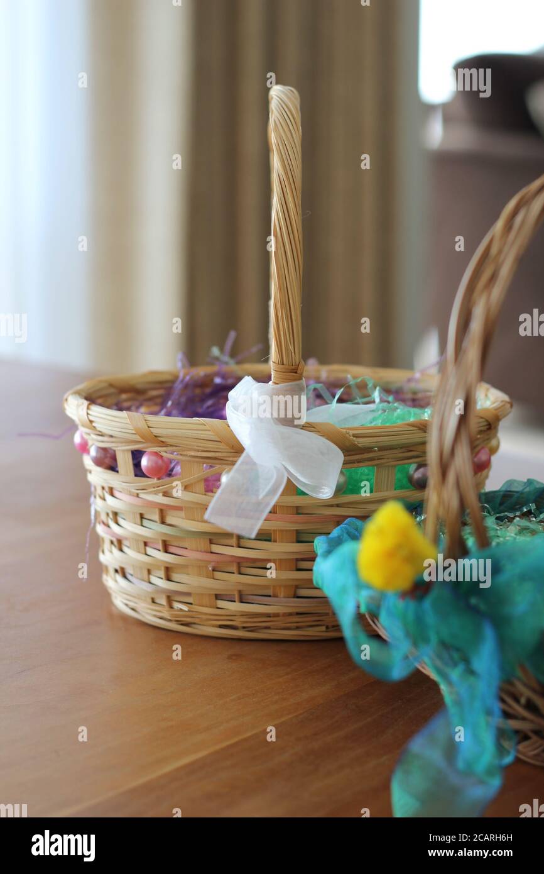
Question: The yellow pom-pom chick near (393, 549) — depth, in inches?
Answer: roughly 23 in

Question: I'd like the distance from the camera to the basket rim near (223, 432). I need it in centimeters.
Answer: roughly 74 cm

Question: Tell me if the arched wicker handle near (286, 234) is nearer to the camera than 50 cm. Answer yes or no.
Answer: no

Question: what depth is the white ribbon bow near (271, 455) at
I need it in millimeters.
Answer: roughly 729 mm

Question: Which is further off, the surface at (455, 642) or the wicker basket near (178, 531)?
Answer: the wicker basket near (178, 531)

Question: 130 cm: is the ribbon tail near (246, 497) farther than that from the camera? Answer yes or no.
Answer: no

